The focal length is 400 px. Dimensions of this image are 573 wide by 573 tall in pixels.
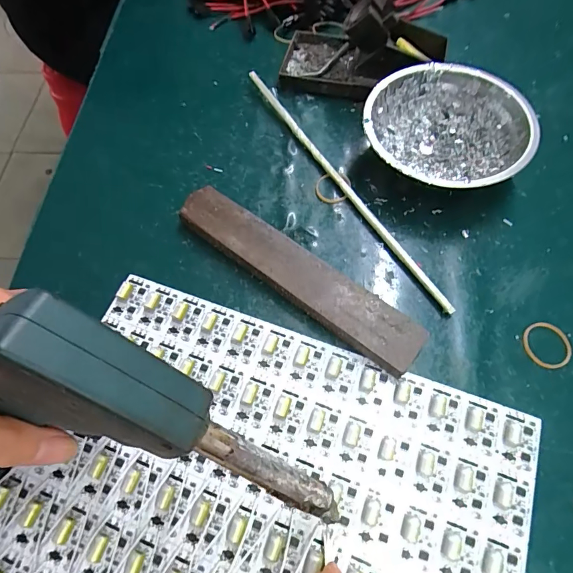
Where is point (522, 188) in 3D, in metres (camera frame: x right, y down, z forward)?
(0.187, -0.078, 0.314)

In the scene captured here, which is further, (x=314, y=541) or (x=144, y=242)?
(x=144, y=242)

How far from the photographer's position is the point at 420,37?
0.336 meters

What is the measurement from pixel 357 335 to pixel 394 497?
0.095 metres

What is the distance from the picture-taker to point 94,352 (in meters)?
0.139

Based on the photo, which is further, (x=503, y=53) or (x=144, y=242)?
(x=503, y=53)

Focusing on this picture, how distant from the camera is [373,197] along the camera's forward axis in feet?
1.046

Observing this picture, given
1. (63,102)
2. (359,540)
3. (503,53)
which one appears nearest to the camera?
(359,540)

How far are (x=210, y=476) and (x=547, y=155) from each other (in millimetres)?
355

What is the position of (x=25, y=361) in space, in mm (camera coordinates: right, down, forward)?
(-82, 24, 125)

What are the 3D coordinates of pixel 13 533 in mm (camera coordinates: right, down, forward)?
(-156, 141, 226)

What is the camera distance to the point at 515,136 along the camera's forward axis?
0.995 feet

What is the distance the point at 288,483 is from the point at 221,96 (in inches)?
13.33

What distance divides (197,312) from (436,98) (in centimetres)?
26.2

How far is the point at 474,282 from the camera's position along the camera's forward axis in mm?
283

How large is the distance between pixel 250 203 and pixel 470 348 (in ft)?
0.637

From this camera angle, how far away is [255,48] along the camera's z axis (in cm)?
39.5

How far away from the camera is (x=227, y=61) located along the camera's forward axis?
15.86 inches

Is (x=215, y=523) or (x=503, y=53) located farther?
(x=503, y=53)

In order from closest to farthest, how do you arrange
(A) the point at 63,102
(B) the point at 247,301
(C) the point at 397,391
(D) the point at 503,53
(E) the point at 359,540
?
(E) the point at 359,540
(C) the point at 397,391
(B) the point at 247,301
(D) the point at 503,53
(A) the point at 63,102

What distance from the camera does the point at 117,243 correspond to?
1.029ft

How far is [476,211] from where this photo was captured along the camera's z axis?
0.307 m

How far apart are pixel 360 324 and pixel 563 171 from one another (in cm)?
22.5
